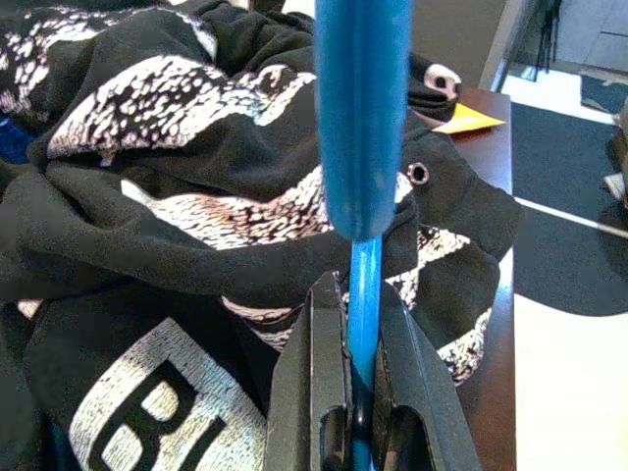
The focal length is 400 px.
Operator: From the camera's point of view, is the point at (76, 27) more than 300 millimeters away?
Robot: no
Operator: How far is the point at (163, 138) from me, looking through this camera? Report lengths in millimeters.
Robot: I'd say 134 millimeters.
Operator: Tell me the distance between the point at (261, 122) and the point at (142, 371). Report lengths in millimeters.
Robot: I'd say 92 millimeters.
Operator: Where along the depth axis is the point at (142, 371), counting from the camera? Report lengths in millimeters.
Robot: 121 millimeters from the camera.
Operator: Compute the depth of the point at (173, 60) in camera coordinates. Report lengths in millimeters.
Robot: Close to 141 millimeters.
